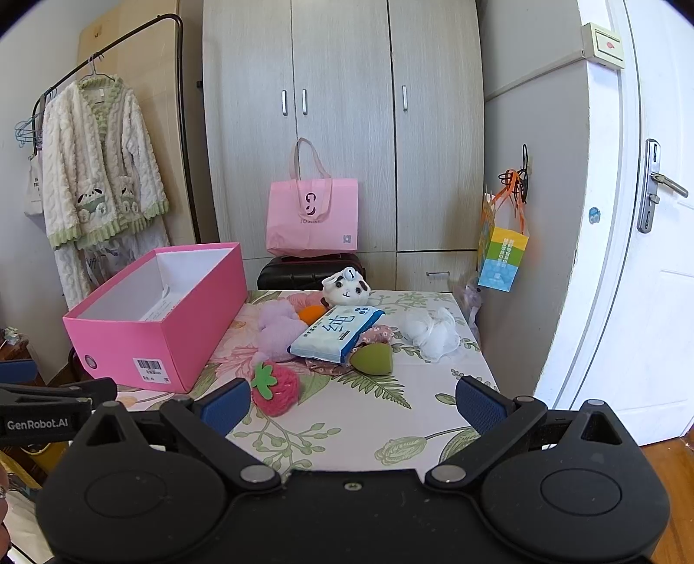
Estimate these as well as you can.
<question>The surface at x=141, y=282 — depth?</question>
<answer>51.9 cm</answer>
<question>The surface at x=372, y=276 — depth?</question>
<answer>128.6 cm</answer>
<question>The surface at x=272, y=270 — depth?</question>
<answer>107.7 cm</answer>
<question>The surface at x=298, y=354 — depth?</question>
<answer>40.1 cm</answer>
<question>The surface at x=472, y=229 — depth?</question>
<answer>119.6 cm</answer>
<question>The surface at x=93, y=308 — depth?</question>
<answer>38.7 cm</answer>
